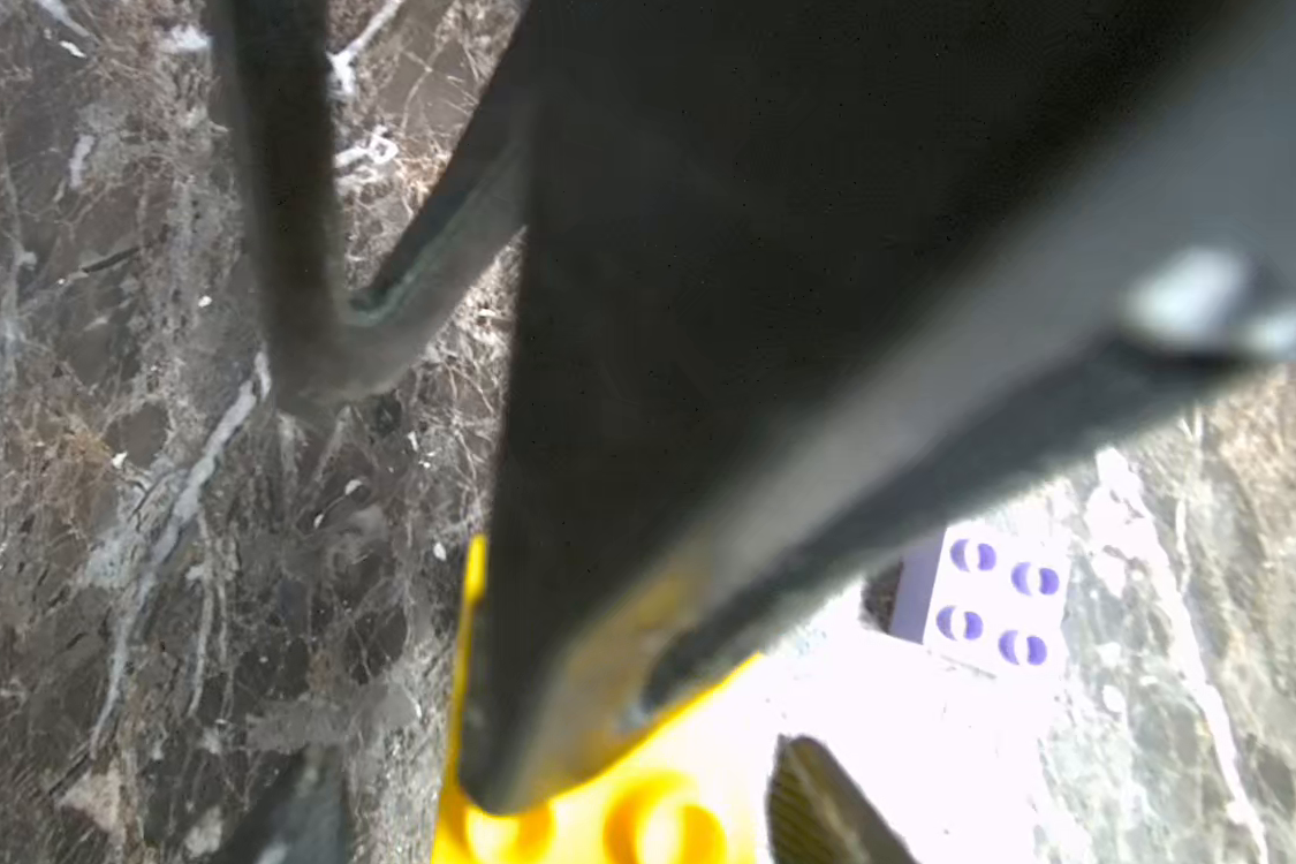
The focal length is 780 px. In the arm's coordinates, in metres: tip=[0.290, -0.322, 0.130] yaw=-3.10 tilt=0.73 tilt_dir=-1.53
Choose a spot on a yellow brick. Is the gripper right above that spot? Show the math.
Yellow brick: at (597, 847)
Spot straight below the gripper: (546, 770)
Offset right in the picture ≈ 0.005 m
Offset up in the picture ≈ -0.001 m
Picture right, in the arm's axes = (cos(yaw), sin(yaw)) = (cos(-3.10), sin(-3.10)) = (-0.999, -0.042)
Picture up, in the arm's axes = (-sin(yaw), cos(yaw)) = (0.042, -0.999)
Move = offset right * picture right + offset up * picture up = 0.005 * (-0.999, -0.042) + (-0.001) * (0.042, -0.999) = (-0.005, 0.001) m
Target = tip + move = (0.290, -0.322) + (-0.005, 0.001) = (0.285, -0.321) m
Distance to move = sqrt((-0.005)^2 + 0.001^2) = 0.005 m
Lined up (within 0.02 m)? 0.005 < 0.02, so yes
